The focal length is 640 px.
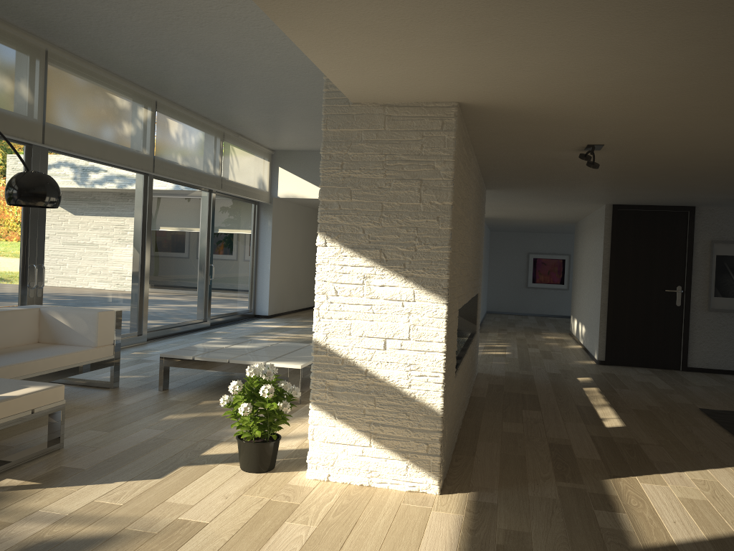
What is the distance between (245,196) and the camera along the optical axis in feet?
34.4

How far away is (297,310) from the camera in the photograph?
43.1 ft

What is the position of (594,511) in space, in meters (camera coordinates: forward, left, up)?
(3.05, -1.09, -1.17)

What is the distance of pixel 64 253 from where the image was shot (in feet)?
21.0

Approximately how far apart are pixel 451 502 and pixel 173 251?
6464 millimetres

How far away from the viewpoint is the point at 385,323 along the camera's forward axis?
10.6ft

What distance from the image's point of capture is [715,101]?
9.59 feet

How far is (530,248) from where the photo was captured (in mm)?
14924

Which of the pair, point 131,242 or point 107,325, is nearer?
point 107,325

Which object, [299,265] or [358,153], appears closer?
[358,153]

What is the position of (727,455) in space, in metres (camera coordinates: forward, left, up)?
(4.10, -2.33, -1.21)

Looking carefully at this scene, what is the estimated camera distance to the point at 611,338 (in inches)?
303

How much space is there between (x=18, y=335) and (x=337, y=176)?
124 inches

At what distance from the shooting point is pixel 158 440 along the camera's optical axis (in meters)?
3.86

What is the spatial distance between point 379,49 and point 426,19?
361 millimetres

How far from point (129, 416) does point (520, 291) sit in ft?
38.8

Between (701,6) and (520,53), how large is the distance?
644 mm

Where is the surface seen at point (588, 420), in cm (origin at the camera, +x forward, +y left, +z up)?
(488, -170, -117)

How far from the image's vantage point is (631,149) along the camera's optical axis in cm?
417

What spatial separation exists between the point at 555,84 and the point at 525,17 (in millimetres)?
789

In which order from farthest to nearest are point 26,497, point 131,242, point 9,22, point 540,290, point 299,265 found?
point 540,290
point 299,265
point 131,242
point 9,22
point 26,497

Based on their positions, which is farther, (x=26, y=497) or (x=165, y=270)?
(x=165, y=270)

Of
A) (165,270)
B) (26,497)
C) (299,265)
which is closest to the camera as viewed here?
(26,497)
